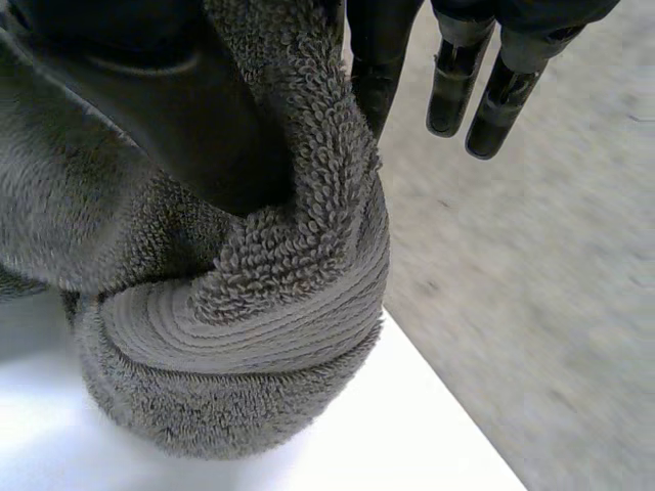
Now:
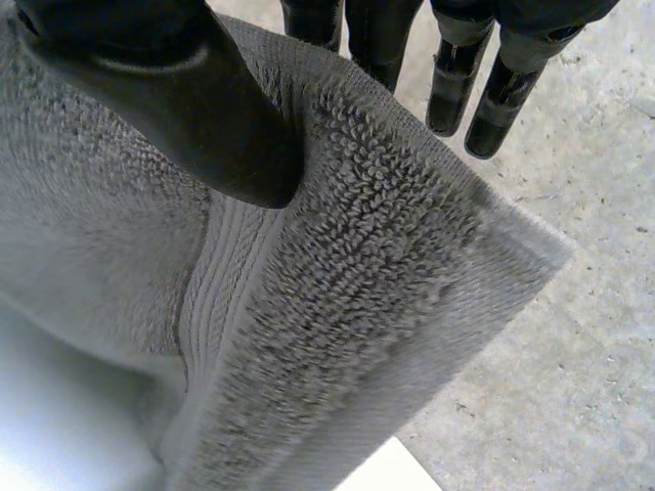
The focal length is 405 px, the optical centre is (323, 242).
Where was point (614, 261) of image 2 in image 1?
out of view
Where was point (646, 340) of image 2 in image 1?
out of view
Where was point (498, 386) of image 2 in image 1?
[609, 376]
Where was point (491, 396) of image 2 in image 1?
[599, 387]
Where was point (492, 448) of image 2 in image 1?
[595, 449]
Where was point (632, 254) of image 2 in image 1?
out of view
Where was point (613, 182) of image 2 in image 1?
out of view
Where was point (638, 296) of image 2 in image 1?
out of view
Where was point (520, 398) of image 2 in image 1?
[639, 394]
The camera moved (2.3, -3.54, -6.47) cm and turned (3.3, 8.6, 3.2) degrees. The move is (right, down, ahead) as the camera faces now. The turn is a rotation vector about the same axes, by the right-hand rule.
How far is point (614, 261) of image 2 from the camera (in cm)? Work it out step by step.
In image 1: out of view, so can't triangulate
Depth by eye: about 52.1 cm
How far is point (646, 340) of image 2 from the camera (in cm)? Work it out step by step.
In image 1: out of view, so can't triangulate
Depth by eye: about 50.3 cm
